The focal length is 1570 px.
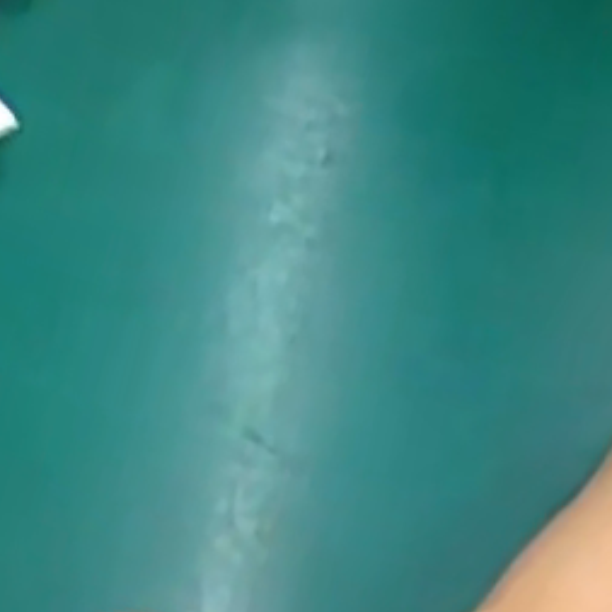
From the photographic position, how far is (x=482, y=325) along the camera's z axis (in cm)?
43.4

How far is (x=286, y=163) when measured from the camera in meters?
0.436

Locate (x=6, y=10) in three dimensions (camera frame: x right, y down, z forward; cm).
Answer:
(-8.8, -8.6, 45.2)

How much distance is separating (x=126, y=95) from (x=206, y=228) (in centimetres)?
4.9

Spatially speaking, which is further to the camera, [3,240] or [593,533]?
[3,240]

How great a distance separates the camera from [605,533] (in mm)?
306

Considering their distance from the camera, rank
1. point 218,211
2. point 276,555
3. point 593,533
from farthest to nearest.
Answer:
point 218,211 → point 276,555 → point 593,533

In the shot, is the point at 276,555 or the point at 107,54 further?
the point at 107,54

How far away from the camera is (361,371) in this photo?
1.340ft

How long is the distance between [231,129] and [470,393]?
0.100 metres

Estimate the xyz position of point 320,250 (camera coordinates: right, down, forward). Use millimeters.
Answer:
(4, -15, 423)

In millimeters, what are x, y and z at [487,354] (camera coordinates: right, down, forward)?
(49, 13, 429)

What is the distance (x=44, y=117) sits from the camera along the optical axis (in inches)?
16.83

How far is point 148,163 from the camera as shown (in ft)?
1.408

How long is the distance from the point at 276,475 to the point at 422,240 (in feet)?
0.311

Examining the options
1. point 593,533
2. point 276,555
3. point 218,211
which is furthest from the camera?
point 218,211

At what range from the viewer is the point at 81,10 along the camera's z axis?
459 millimetres

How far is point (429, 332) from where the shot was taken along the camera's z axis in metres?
0.425

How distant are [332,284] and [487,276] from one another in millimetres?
50

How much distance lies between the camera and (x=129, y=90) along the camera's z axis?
44.1 cm

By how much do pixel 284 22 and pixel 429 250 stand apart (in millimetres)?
83

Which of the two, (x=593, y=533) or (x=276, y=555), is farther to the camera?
(x=276, y=555)

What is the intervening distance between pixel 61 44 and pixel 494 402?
160mm
